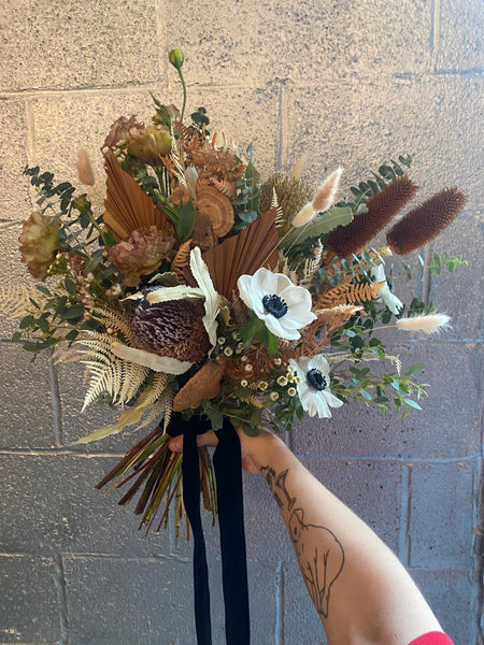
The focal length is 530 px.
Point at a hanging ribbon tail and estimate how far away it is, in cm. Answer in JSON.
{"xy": [196, 526], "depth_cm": 65.8}
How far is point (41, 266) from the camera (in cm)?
58.5
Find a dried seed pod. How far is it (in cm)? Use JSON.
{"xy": [372, 217], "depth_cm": 60.1}
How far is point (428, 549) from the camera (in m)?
0.95
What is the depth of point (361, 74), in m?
0.87
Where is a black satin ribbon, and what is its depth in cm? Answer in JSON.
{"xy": [232, 533], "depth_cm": 66.0}
